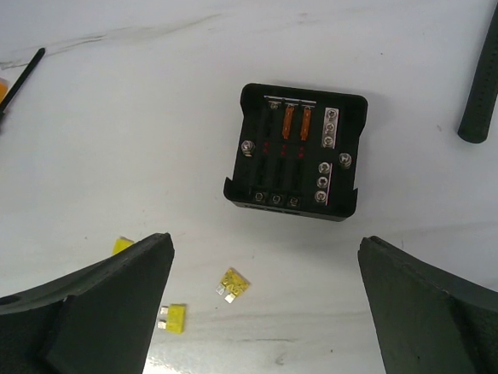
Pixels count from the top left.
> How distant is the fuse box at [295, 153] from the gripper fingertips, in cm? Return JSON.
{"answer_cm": 10.2}
